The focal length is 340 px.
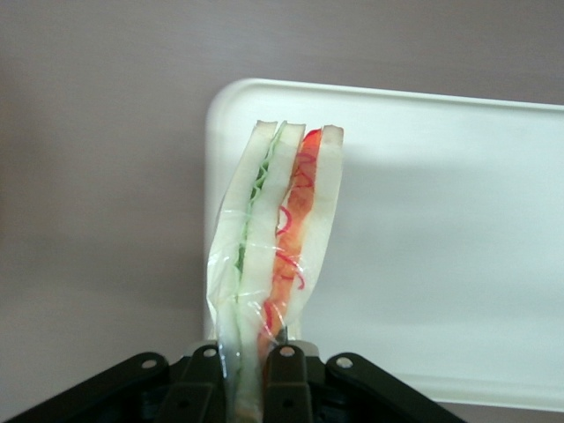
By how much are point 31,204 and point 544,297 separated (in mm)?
440

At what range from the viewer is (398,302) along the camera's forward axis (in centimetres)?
29.8

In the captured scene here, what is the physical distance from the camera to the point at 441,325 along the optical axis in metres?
0.304

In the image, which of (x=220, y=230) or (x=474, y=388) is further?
(x=474, y=388)

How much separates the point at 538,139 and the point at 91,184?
347 mm

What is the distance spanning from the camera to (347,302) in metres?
0.299

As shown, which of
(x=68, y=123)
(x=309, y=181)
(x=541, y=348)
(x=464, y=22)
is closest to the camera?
(x=309, y=181)

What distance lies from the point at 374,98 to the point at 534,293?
0.218m

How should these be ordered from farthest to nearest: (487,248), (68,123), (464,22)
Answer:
1. (487,248)
2. (68,123)
3. (464,22)

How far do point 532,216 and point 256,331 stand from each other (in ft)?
0.859

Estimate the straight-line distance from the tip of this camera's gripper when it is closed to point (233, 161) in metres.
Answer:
0.141

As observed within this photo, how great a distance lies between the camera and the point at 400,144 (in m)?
0.257

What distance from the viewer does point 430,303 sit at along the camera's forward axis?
298 mm

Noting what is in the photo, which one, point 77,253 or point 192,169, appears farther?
point 77,253

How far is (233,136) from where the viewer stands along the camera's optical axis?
258mm

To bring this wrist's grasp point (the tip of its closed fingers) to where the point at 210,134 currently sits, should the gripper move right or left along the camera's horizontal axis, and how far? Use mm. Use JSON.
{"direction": "left", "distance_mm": 44}

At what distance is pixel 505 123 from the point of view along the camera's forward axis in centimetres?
25.0

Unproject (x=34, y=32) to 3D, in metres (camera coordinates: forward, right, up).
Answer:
(0.241, -0.176, 0.130)

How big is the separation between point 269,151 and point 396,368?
26.5 centimetres

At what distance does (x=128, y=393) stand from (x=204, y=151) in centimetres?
19.5

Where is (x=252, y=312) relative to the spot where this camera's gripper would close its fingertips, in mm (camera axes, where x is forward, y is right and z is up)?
(-45, 1, 19)

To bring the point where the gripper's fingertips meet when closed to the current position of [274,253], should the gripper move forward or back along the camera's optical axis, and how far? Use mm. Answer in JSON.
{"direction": "back", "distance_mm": 37}

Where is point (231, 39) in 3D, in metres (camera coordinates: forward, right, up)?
(0.239, -0.037, 0.124)

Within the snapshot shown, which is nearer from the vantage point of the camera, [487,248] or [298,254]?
[298,254]

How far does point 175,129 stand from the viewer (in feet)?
0.849

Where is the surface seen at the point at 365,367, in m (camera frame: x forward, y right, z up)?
(0.108, 0.026, -0.048)

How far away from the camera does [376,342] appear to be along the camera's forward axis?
1.021 ft
